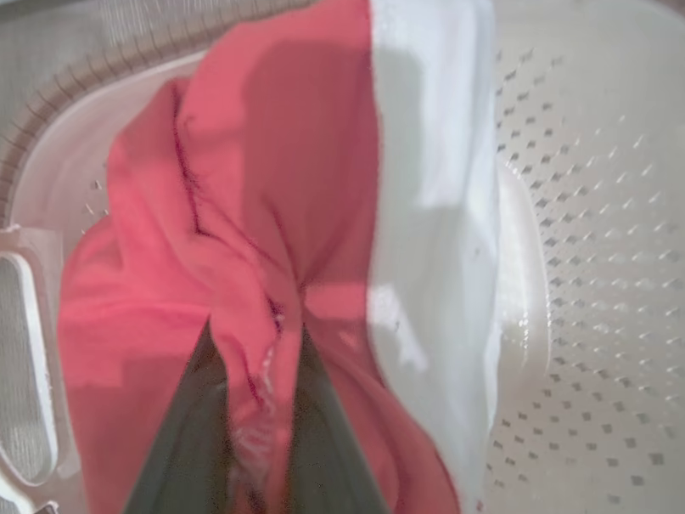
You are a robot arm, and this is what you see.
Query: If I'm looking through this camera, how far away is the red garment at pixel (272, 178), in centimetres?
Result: The distance from the camera to the red garment at pixel (272, 178) is 8.5 cm.
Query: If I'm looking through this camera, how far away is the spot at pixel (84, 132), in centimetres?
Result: The distance from the camera to the spot at pixel (84, 132) is 17.2 cm.
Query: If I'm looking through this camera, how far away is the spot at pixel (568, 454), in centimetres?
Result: The distance from the camera to the spot at pixel (568, 454) is 23.3 cm.
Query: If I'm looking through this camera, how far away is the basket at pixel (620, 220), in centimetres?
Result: The distance from the camera to the basket at pixel (620, 220) is 21.7 cm.
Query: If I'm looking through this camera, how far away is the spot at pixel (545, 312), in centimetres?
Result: The distance from the camera to the spot at pixel (545, 312) is 28.1 cm.
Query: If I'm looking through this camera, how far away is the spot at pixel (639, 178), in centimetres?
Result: The distance from the camera to the spot at pixel (639, 178) is 20.0 cm.
